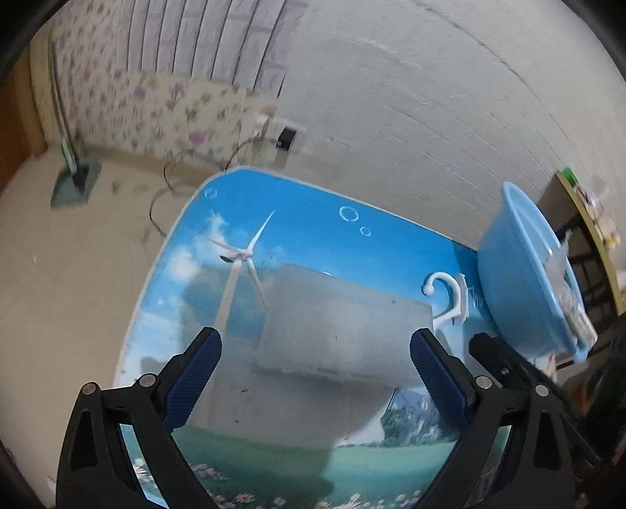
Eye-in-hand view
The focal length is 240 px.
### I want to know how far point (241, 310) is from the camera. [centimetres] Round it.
~15 centimetres

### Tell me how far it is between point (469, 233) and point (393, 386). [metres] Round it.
~0.89 metres

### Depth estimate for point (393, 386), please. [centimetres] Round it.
~15 centimetres

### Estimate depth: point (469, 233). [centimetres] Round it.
~81 centimetres

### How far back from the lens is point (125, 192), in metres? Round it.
~0.72 metres

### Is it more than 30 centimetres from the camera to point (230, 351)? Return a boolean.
false

